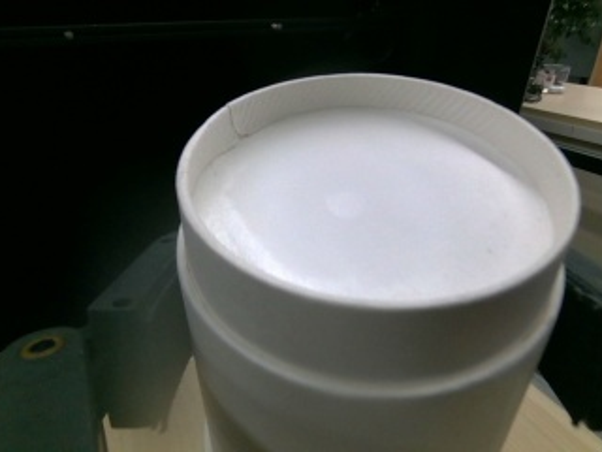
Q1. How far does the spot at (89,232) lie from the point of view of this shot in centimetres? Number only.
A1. 116.5

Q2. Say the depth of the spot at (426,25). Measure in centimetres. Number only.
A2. 113.5

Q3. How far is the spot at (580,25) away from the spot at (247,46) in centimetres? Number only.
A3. 368.5

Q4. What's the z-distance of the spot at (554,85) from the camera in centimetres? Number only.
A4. 161.0

